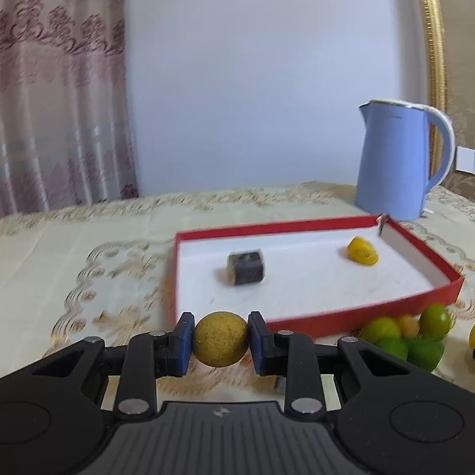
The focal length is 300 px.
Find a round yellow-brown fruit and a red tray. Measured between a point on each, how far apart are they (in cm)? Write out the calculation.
Round yellow-brown fruit: at (220, 344), depth ≈ 12.6 cm
Red tray: at (361, 318), depth ≈ 23.8 cm
Gap across the image ≈ 12.8 cm
Depth gap = 23.8 - 12.6 = 11.2 cm
Distance = √(gap across the image² + depth gap²) = √(12.8² + 11.2²) = 17.0 cm
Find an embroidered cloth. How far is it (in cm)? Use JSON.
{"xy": [26, 286], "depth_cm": 33.2}
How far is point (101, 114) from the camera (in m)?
1.115
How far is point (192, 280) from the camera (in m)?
0.340
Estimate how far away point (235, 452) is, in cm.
4.8
